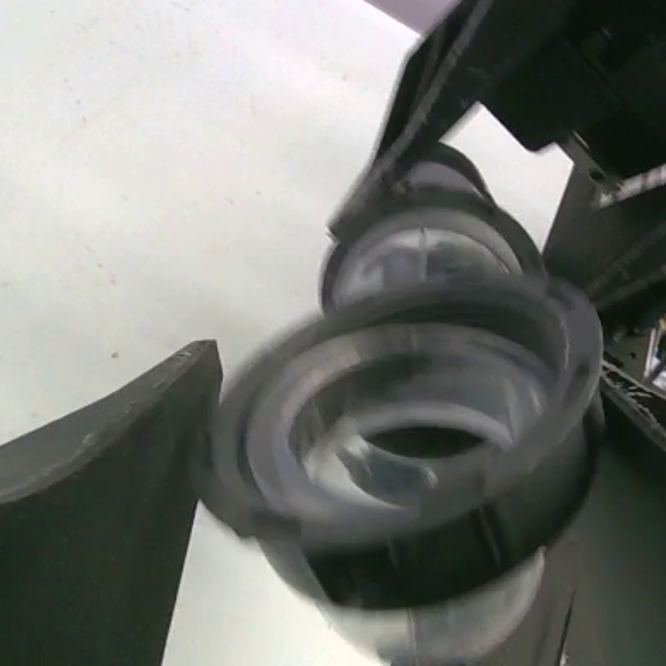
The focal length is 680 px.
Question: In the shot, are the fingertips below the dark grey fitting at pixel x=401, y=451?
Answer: no

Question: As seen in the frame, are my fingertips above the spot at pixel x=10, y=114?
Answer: no

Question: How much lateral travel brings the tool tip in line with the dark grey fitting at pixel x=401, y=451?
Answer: 0.5 cm to the right

